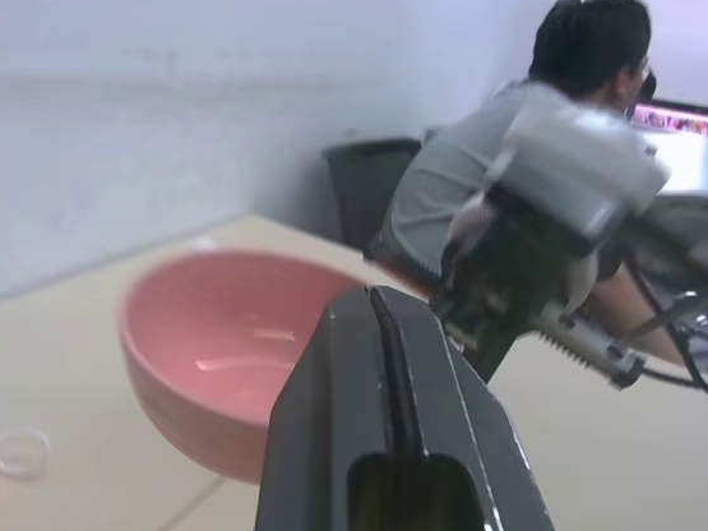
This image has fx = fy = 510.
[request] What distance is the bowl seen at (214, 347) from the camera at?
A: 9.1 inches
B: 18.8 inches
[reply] A: 9.1 inches
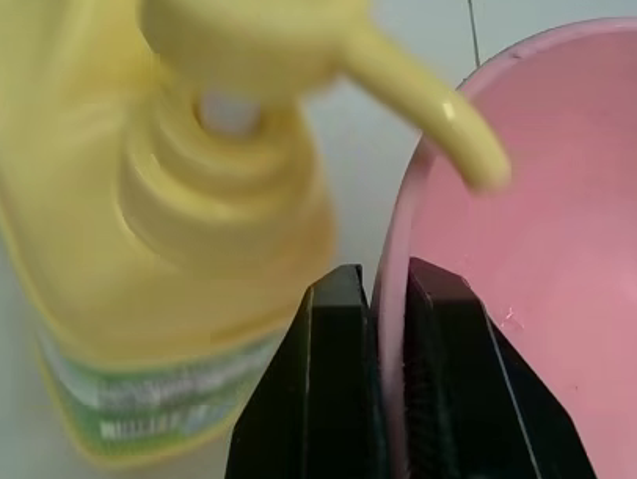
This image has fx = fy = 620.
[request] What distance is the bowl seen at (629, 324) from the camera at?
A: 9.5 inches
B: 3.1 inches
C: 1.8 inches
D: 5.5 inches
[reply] D: 5.5 inches
